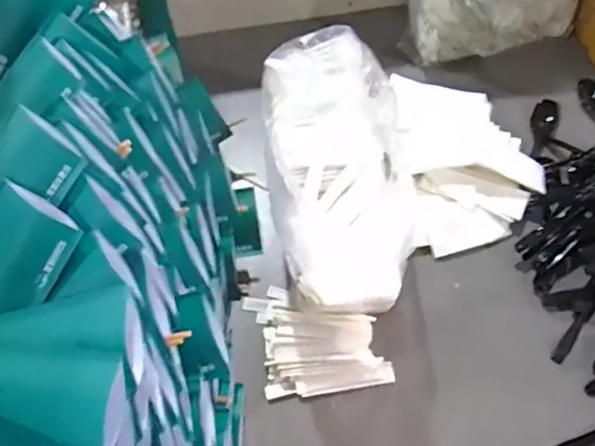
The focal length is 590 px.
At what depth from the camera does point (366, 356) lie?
0.577 metres

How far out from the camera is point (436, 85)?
0.760 metres

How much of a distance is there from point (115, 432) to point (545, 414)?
401 mm

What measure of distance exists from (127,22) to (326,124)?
0.997 ft

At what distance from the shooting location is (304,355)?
22.67 inches

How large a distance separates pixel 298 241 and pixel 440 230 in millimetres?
173

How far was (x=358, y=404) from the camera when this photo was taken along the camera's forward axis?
0.580 m

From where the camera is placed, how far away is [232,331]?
60.8 cm

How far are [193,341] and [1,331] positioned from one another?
145mm

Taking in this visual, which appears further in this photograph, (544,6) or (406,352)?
(544,6)

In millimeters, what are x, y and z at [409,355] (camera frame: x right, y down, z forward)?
(113, 133, 591)

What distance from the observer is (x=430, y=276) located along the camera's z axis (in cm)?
63.9

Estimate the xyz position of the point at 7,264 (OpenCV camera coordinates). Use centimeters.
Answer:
(-22.5, 3.2, 46.9)

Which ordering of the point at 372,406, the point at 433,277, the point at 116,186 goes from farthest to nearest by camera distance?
the point at 433,277
the point at 372,406
the point at 116,186

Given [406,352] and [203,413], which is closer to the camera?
[203,413]

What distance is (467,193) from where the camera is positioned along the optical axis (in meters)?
0.668

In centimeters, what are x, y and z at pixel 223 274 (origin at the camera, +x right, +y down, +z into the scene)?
(-7.4, 5.2, 60.2)

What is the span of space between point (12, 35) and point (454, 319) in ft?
1.709

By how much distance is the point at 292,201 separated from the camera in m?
0.591

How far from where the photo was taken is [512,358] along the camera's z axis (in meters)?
0.598

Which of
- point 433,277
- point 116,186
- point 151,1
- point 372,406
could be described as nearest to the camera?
point 116,186

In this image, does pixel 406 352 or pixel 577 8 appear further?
pixel 577 8

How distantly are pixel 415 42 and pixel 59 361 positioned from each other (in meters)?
0.587
